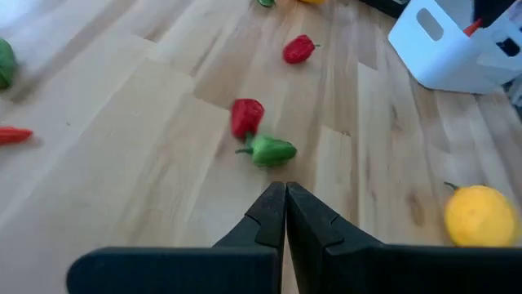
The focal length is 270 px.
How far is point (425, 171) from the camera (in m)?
0.28
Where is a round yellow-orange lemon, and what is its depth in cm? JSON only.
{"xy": [481, 217], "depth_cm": 21.8}
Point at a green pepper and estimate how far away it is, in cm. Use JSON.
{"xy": [272, 151], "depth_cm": 20.5}
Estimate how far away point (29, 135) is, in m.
0.17
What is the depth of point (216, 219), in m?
0.18
